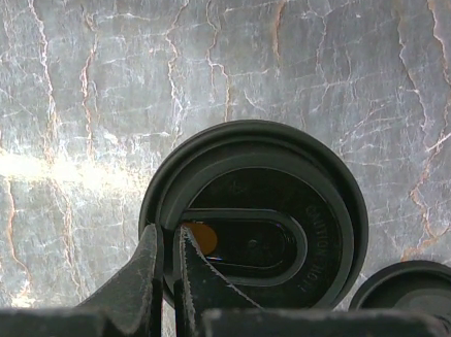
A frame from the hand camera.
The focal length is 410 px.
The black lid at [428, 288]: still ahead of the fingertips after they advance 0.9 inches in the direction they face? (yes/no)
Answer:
Yes
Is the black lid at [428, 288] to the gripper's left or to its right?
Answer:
Right
